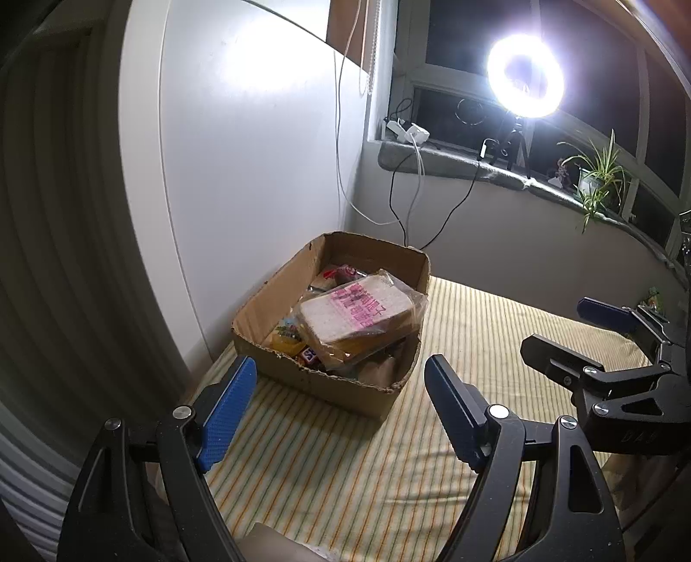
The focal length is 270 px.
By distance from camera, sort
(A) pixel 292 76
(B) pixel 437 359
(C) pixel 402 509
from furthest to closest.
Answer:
(A) pixel 292 76, (C) pixel 402 509, (B) pixel 437 359

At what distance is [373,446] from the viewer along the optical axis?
0.207 metres

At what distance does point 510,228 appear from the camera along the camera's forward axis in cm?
63.0

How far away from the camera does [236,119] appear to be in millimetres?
212

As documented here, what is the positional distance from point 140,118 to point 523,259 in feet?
2.875

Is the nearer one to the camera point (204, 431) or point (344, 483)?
point (204, 431)

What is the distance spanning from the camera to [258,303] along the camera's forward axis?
0.914 feet

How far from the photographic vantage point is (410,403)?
0.247 meters

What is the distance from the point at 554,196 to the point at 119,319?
932 millimetres

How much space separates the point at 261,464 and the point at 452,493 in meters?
0.167

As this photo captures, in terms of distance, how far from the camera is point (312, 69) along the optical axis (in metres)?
0.298

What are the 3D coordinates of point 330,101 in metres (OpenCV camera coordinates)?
(-0.017, -0.334, 0.394)

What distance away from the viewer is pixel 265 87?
9.06 inches

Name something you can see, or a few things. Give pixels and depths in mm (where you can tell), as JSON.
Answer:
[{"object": "cardboard box", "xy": [277, 303], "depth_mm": 314}, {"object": "ring light", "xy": [525, 76]}, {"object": "red packet", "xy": [341, 273], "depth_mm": 370}, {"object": "white wall panel", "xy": [242, 164], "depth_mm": 250}, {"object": "table", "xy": [389, 476], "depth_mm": 182}, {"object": "yellow wrapper", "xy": [285, 340], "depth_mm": 278}]

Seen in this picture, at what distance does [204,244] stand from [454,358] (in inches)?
12.29

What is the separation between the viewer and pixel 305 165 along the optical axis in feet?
1.283

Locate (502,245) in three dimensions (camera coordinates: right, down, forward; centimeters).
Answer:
(47.2, -12.2, 66.4)

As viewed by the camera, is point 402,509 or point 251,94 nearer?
point 402,509
